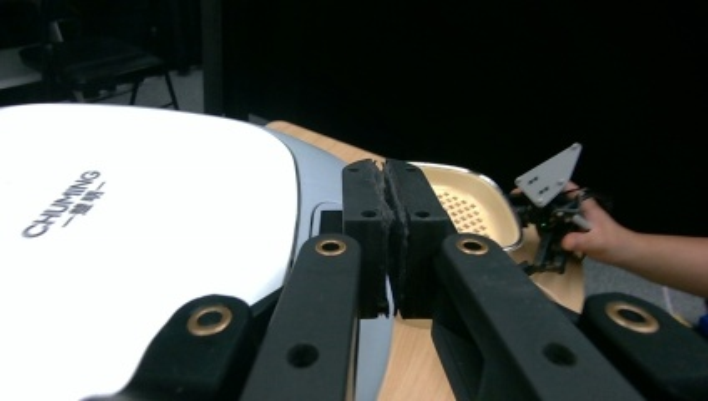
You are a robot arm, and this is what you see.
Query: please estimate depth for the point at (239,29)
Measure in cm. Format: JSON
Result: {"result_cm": 142.0}
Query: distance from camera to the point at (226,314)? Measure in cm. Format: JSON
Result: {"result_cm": 6.0}
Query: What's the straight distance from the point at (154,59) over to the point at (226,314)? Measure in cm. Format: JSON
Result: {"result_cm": 189.7}
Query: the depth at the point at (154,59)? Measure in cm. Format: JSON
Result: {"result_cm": 161.1}
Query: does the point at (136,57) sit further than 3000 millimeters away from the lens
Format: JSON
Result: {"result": false}
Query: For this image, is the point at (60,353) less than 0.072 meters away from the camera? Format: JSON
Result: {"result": false}
